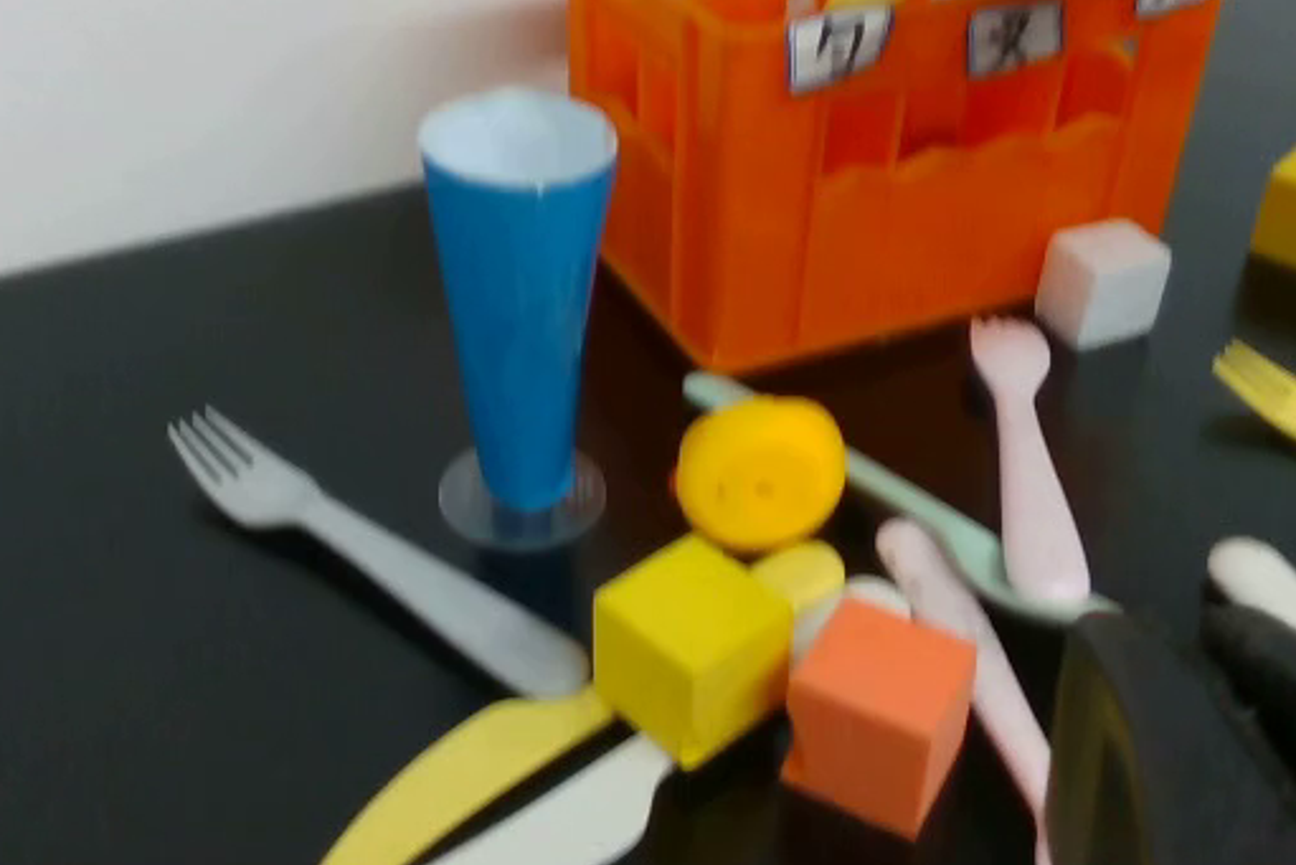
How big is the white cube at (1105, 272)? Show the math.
Physical size ≈ 5.0 cm
Opposite edges: (1086, 348), (1119, 218)
Size in pixels = sqrt((1119 - 1086)^2 + (348 - 218)^2) = 134 px
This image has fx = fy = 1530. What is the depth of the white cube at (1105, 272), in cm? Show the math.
Distance = focal length * physical size / size in pixels = 1530 * 5.0 / 134 = 57.1 cm
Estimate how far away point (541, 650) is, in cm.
41.1
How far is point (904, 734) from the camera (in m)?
0.358
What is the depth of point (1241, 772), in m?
0.087
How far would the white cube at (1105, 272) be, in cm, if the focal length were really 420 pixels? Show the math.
Distance = focal length * physical size / size in pixels = 420 * 5.0 / 134 = 15.7 cm
